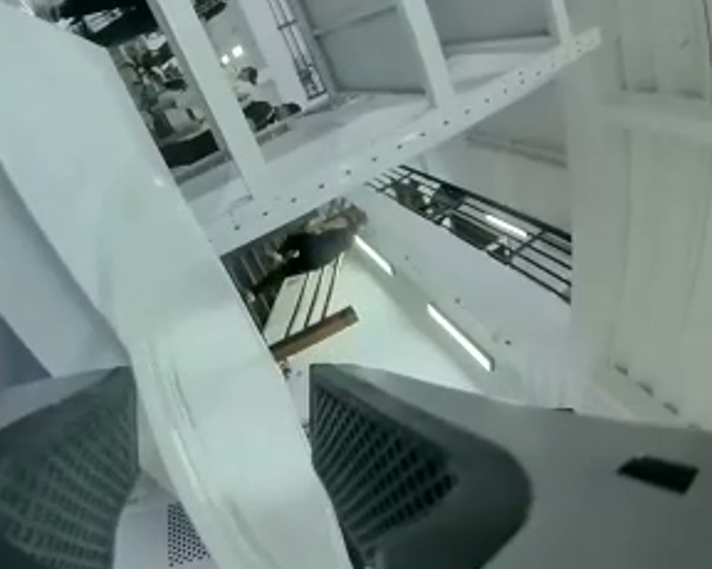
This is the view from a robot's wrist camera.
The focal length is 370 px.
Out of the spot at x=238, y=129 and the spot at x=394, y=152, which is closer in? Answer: the spot at x=238, y=129
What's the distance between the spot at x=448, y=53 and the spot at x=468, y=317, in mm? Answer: 4002 mm
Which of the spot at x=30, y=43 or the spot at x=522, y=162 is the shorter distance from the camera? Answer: the spot at x=30, y=43
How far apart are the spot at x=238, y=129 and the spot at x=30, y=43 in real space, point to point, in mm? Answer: 530 mm
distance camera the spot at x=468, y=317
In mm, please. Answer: 4825 mm
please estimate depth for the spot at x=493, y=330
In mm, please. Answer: 4499 mm
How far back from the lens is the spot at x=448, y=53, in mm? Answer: 1130 mm
